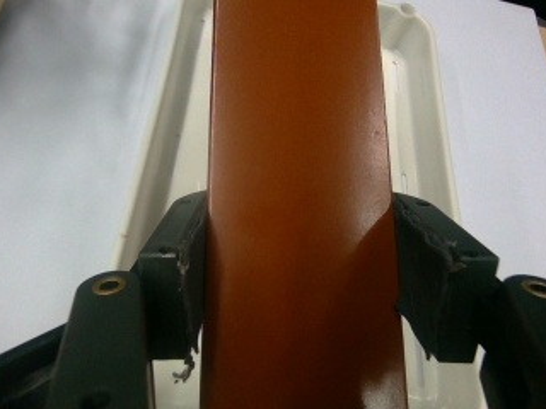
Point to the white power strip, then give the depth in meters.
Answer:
not in the image
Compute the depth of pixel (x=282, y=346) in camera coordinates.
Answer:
0.080 m
